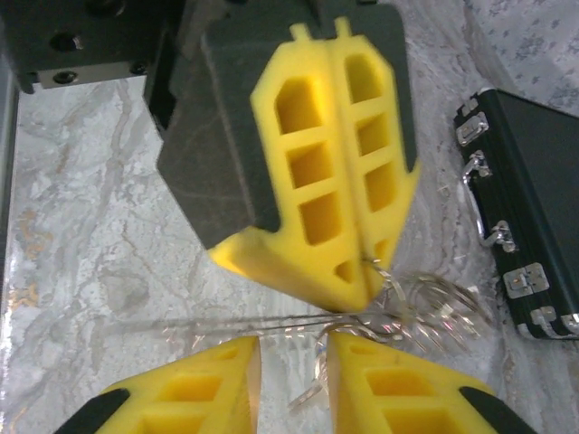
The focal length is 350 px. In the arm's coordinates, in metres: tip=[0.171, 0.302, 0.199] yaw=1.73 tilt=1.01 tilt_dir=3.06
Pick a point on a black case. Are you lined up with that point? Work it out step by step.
Black case: pixel (517, 144)
Where the gripper would land if it went straight down: (199, 395)
Error right in the picture ≈ 0.311 m
Error up in the picture ≈ 0.249 m
Picture right, in the arm's axes = (cos(yaw), sin(yaw)) = (cos(1.73), sin(1.73)) = (-0.159, 0.987)
Picture up, in the arm's axes = (-sin(yaw), cos(yaw)) = (-0.987, -0.159)
Move = error right · picture right + error up · picture up = 0.311 · (-0.159, 0.987) + 0.249 · (-0.987, -0.159) = (-0.295, 0.267) m
Target = tip + move = (0.171, 0.302) + (-0.295, 0.267) = (-0.124, 0.569) m
Length of the move = √((-0.295)² + 0.267²) = 0.398 m
Lined up (within 0.02 m)? 0.398 ≥ 0.02, so no
